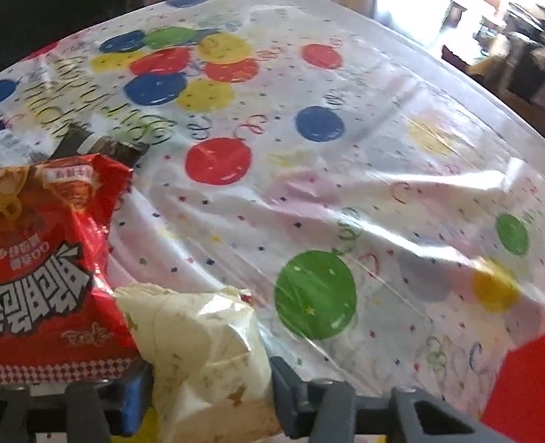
the spot at 225,427 distance from viewpoint:
0.11m
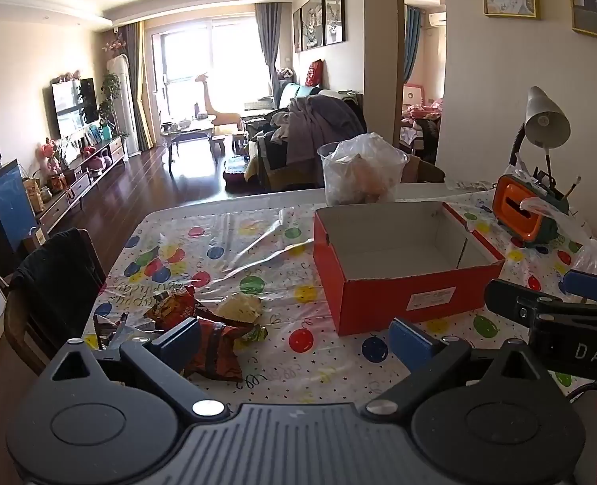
the spot at 432,292 distance from viewpoint:
0.40m
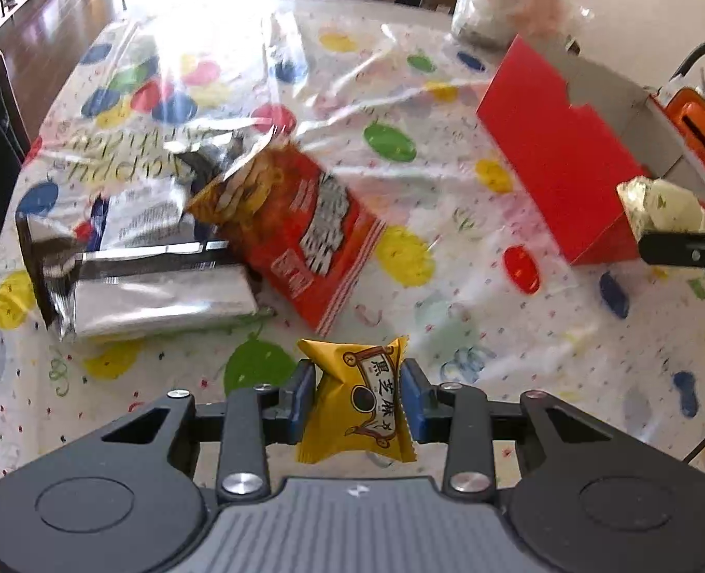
the spot at 191,109 distance from viewpoint:
0.30m
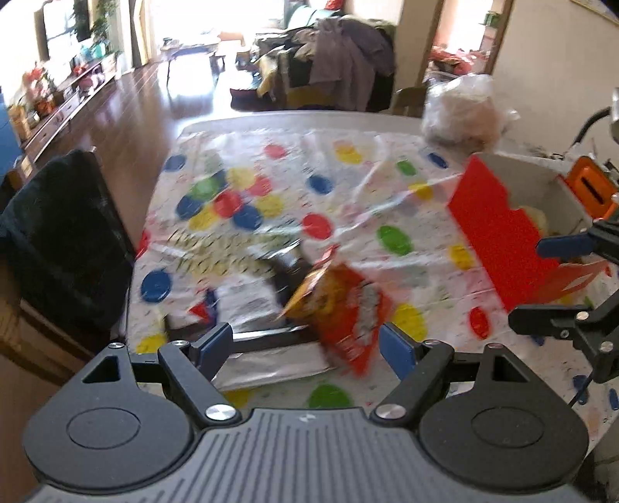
the spot at 262,249 distance from viewpoint:
0.34m
